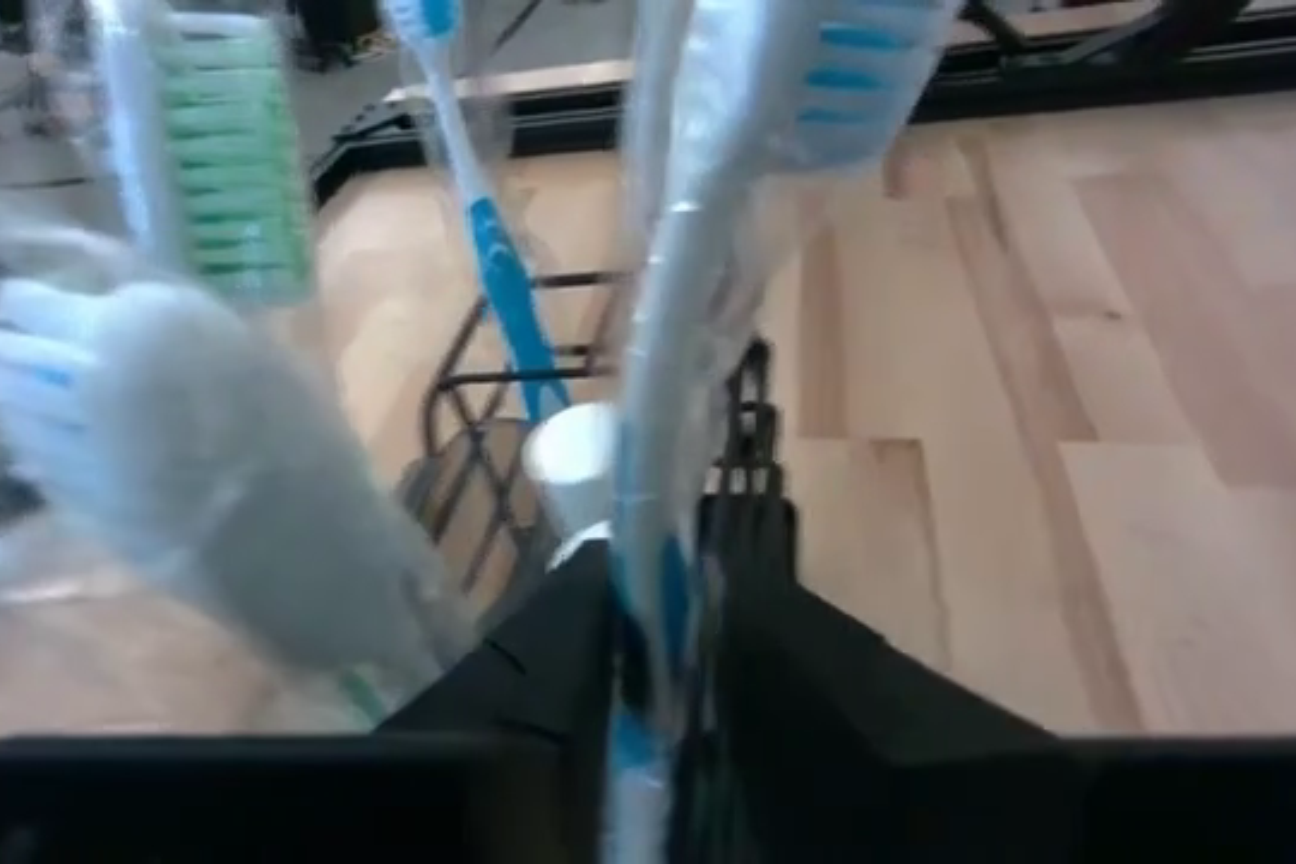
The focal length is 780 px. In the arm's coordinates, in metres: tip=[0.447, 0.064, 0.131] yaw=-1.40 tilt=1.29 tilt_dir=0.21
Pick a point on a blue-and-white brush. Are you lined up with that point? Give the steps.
Blue-and-white brush: pixel (661, 361)
Going straight down, the gripper lands at: (661, 575)
Gap right in the picture: about 0.003 m
Gap up in the picture: about -0.006 m, after correcting for the viewing angle (in raw pixels, the point is above the landing spot)
Picture right, in the arm's axes = (cos(yaw), sin(yaw)) = (cos(-1.40), sin(-1.40)) = (0.170, -0.985)
Picture up, in the arm's axes = (-sin(yaw), cos(yaw)) = (0.985, 0.170)
Move = gap right * picture right + gap up * picture up = 0.003 * (0.170, -0.985) + (-0.006) * (0.985, 0.170) = (-0.005, -0.004) m
Goal = tip + move = (0.447, 0.064) + (-0.005, -0.004) = (0.442, 0.060) m
Length of the move = sqrt((-0.005)^2 + (-0.004)^2) = 0.006 m
Lined up (within 0.02 m)? 0.006 < 0.02, so yes
